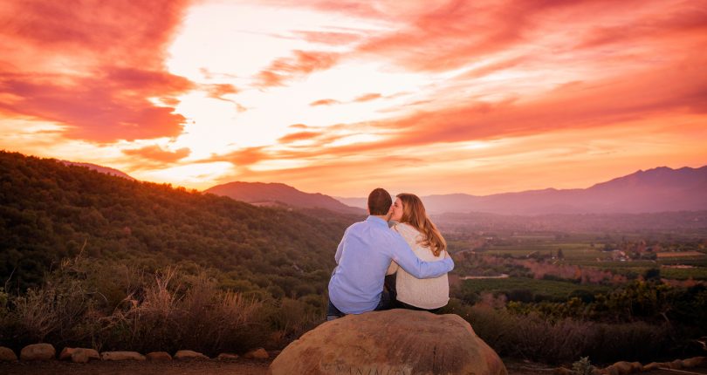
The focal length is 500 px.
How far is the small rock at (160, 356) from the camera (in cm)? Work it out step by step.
Endpoints: (145, 356), (171, 356)
True span: about 37.7 cm
Span in the image = 171 - 145 = 26 px
Distance from the camera = focal length * true span / span in the image = 500 * 37.7 / 26 = 725.0 cm
